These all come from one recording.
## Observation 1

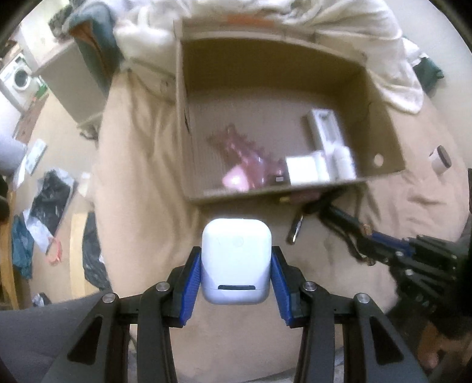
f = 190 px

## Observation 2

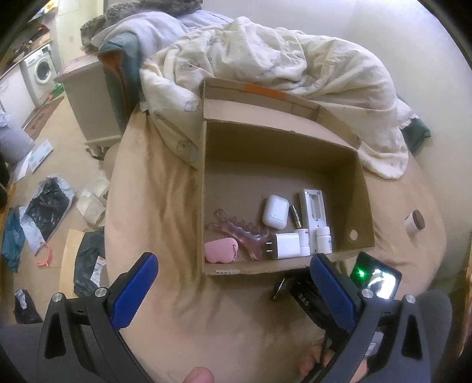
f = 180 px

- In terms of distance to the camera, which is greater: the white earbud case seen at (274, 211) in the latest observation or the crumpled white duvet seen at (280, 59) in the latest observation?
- the crumpled white duvet
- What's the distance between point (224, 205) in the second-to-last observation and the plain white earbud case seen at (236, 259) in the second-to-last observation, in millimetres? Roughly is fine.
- 131 mm
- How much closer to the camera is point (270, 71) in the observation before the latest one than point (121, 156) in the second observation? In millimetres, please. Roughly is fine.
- 97 mm
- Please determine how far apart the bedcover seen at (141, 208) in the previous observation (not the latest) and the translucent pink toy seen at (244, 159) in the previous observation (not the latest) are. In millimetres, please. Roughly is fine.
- 151 mm
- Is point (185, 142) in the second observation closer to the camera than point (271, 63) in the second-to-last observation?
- nope
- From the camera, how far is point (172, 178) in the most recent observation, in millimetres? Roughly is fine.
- 320 mm
